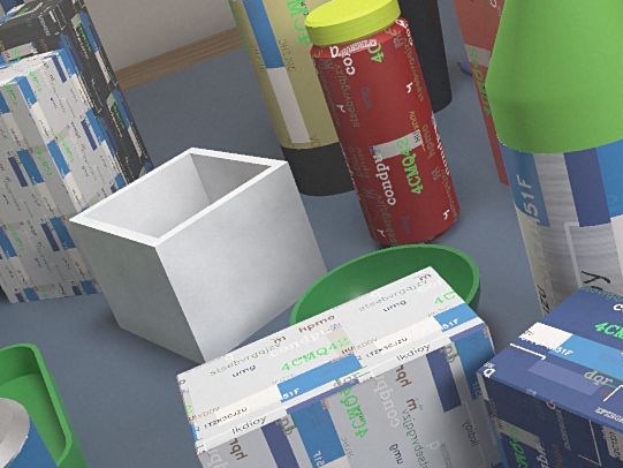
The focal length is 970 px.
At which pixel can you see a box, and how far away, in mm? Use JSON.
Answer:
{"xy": [352, 406], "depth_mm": 372}

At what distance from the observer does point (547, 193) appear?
0.373 metres

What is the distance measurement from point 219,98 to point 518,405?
744 mm

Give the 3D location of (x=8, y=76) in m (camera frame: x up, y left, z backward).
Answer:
(0.105, 0.202, -0.646)

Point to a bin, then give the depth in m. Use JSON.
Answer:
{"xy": [205, 257], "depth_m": 0.548}

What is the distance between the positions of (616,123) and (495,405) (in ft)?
0.367

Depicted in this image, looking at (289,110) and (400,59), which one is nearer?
(400,59)

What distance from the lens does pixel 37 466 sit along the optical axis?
1.076ft

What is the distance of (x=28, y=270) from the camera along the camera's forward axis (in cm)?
70.7

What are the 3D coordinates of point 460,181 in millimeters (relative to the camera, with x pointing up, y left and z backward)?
(36, -103, -672)

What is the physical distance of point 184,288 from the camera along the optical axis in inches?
21.36

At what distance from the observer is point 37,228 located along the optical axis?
684 millimetres

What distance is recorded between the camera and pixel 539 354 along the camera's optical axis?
35.4cm

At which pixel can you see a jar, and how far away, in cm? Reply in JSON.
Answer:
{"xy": [382, 117], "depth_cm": 56.5}

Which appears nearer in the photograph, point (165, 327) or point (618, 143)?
point (618, 143)

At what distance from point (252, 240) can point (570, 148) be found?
249 millimetres

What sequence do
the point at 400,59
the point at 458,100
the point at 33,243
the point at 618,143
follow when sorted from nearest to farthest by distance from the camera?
the point at 618,143 → the point at 400,59 → the point at 33,243 → the point at 458,100

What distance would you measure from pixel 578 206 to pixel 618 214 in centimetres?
1.5

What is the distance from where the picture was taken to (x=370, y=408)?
0.375m

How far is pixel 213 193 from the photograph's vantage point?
652 mm
